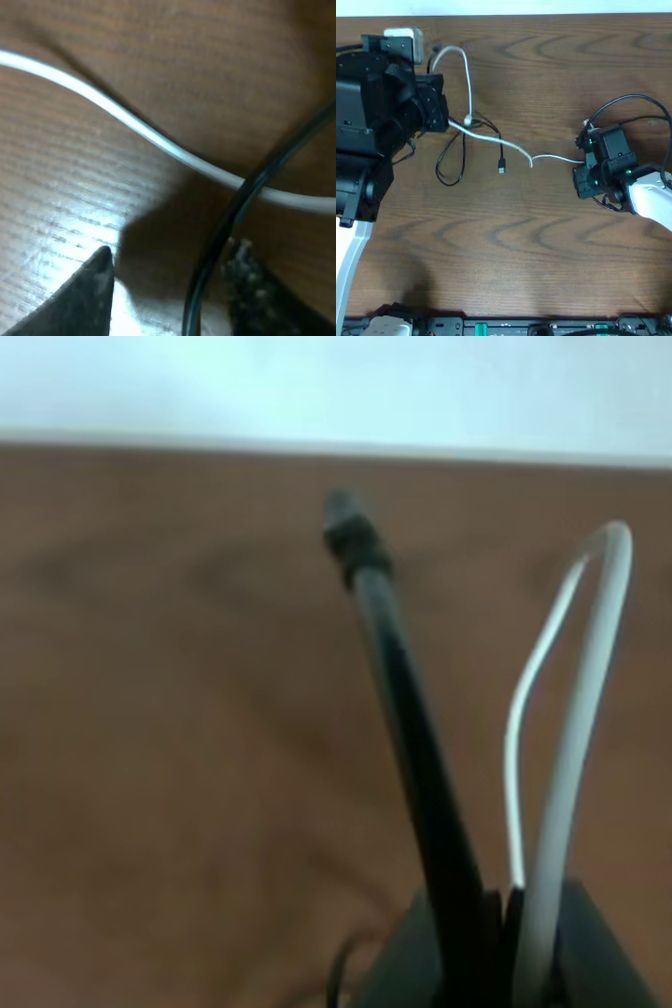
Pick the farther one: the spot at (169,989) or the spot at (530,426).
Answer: the spot at (530,426)
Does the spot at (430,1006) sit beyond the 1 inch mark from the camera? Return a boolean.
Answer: true
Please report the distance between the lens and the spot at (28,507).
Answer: 21.7 inches
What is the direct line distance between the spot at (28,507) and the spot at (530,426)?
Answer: 12.5 inches
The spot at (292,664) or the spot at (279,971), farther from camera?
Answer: the spot at (292,664)
